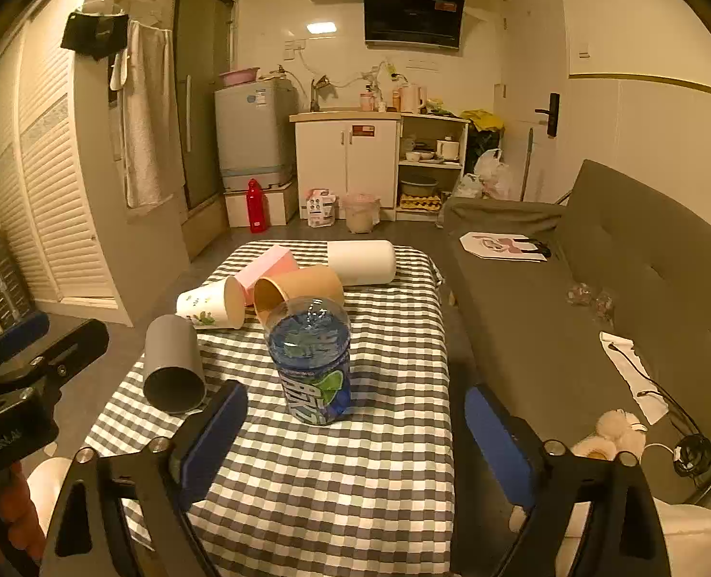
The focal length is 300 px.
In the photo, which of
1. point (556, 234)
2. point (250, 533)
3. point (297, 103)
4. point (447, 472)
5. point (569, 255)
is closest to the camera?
point (250, 533)

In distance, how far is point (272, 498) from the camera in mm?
196

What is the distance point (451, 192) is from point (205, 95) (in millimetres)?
1970

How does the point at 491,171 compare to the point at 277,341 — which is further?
the point at 491,171

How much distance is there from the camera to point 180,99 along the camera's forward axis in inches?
50.15

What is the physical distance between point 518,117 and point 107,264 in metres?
2.500

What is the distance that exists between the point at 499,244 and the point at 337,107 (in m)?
1.757

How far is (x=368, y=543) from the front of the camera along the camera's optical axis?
165 mm

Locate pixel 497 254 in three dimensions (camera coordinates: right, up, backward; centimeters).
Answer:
(53.0, 13.3, -101.3)

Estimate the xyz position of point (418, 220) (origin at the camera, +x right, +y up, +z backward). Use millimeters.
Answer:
(467, 511, -2149)

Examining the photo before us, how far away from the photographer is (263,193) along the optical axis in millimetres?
1968

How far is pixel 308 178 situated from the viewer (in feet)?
6.627

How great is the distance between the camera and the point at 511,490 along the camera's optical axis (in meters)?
0.063

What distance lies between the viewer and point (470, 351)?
101.0cm

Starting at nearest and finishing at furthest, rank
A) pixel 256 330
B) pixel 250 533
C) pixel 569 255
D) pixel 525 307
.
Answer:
pixel 250 533
pixel 256 330
pixel 525 307
pixel 569 255

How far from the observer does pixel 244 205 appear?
202.8 centimetres

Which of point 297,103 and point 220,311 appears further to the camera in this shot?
point 297,103

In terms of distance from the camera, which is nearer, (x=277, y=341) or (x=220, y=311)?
(x=277, y=341)

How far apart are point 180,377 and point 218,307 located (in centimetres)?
10.0

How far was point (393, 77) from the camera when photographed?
1.892 meters

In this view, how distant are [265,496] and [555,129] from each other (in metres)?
1.805

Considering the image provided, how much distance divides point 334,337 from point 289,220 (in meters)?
2.083

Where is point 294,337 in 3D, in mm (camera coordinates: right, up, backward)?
(-48, -38, -229)
